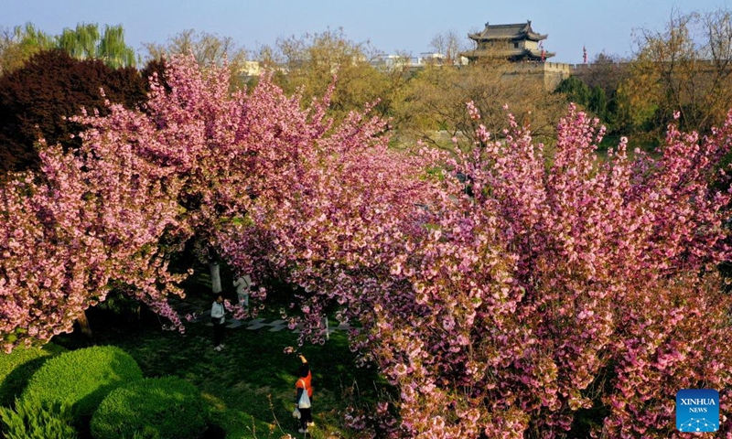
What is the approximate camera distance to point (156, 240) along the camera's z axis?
50.1 ft

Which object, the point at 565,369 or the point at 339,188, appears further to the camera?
the point at 339,188

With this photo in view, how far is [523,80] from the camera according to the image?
3962 centimetres

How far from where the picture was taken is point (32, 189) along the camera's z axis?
602 inches

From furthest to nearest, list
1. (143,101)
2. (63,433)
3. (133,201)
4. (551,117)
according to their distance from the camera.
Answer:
(551,117), (143,101), (133,201), (63,433)

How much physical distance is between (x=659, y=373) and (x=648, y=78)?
32120mm

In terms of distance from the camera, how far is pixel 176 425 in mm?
10305

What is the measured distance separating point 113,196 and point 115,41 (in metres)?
55.2

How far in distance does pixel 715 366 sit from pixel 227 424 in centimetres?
893

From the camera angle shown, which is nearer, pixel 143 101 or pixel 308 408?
pixel 308 408

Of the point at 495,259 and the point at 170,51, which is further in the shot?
the point at 170,51

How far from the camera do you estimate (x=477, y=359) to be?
8.28 m

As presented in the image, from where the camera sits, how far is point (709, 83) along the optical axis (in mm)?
33469

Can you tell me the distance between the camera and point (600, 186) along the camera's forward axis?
31.9 ft

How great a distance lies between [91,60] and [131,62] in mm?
43423

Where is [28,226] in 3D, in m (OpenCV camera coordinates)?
(-8.20, 0.17, 13.25)

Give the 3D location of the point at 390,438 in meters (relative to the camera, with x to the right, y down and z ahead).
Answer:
(0.43, 3.90, 9.70)

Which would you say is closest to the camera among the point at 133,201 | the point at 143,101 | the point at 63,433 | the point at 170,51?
the point at 63,433

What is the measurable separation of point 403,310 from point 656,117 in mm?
38118

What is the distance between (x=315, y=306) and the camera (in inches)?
507

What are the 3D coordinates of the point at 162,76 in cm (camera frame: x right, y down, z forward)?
(-798, -561, 2136)

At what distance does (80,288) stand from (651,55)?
33.9 m

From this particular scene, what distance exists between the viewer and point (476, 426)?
7.64 metres
